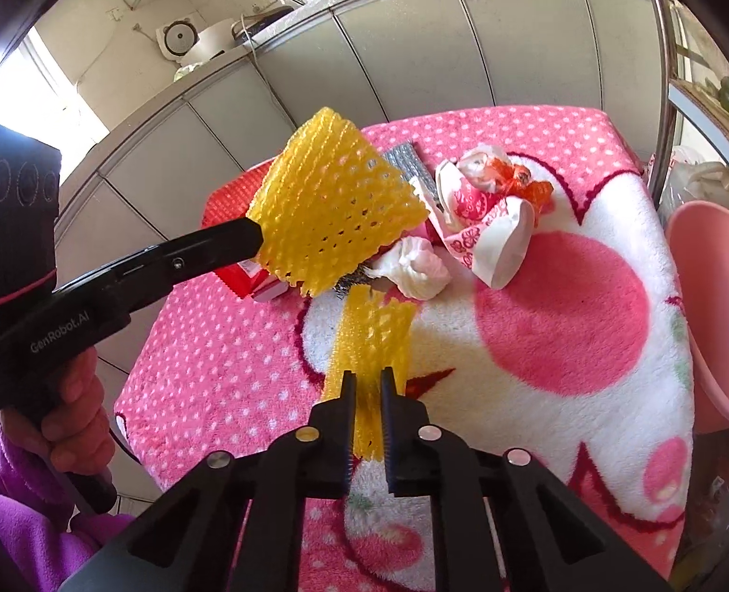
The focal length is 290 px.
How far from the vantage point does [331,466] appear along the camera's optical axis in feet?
0.225

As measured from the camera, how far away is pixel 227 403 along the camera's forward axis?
0.637ft

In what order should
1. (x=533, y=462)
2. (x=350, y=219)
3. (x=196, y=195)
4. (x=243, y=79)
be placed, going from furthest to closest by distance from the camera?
(x=243, y=79), (x=196, y=195), (x=350, y=219), (x=533, y=462)

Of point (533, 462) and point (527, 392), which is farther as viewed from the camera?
point (527, 392)

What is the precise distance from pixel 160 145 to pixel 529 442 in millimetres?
917

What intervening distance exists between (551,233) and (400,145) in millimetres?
188

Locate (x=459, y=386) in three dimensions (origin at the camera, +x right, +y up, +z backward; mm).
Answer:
(49, -46, -138)

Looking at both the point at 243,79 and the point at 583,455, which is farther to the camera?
the point at 243,79

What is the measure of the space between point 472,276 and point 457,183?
0.190 ft

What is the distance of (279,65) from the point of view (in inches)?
30.74

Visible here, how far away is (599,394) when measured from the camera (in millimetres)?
99

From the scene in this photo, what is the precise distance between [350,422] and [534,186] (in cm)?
17.6

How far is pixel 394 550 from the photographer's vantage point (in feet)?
0.320

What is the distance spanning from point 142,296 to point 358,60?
102.5 cm

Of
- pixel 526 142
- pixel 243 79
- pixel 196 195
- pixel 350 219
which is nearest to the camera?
pixel 350 219

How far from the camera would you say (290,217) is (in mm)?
116

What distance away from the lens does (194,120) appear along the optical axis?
64.1 centimetres

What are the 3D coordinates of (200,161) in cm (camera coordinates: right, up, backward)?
(-48.4, 40.1, -69.1)

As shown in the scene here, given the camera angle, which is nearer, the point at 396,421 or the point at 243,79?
the point at 396,421

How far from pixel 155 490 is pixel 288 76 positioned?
144.0 centimetres

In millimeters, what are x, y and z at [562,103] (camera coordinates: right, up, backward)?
(642, 636, -621)

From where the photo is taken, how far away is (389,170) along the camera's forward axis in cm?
10.2

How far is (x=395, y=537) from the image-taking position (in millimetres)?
102
